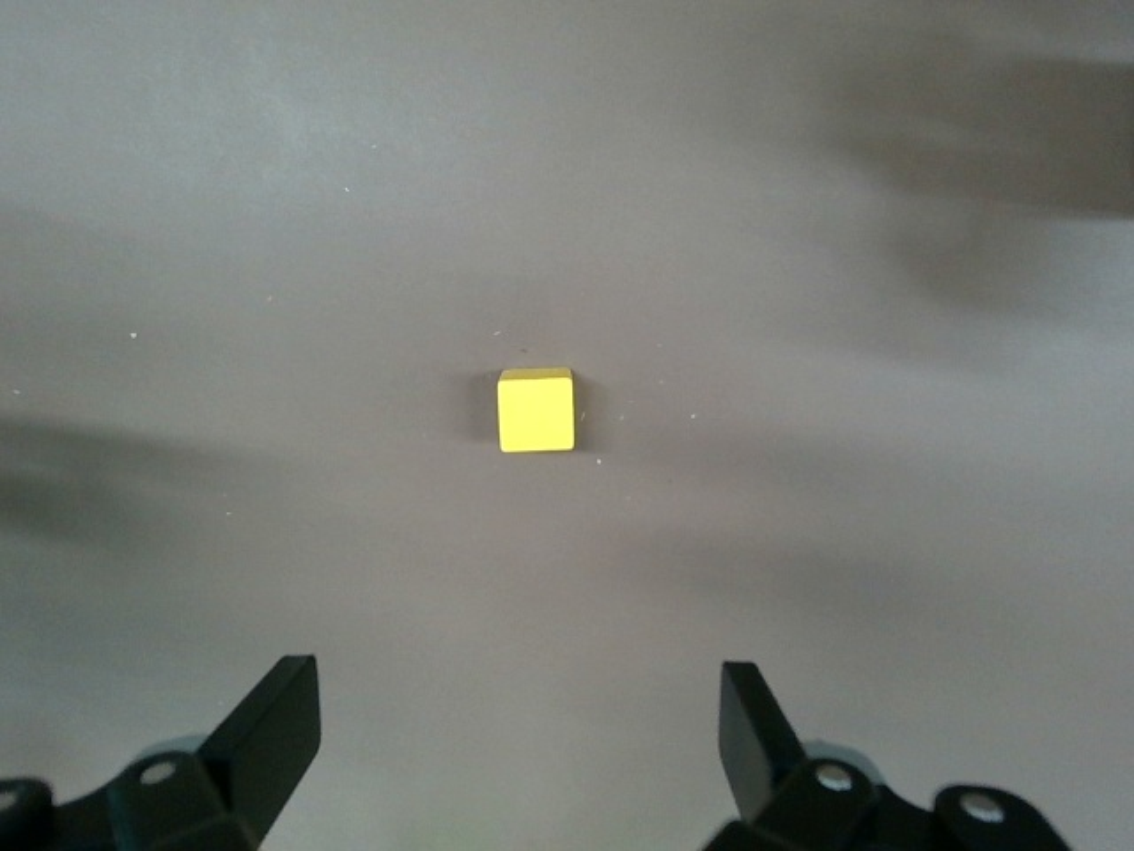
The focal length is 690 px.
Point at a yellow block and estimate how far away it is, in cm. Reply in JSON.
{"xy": [535, 410], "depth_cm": 45.6}
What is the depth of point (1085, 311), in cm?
48.6
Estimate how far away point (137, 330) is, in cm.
49.2
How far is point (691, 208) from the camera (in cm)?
47.0
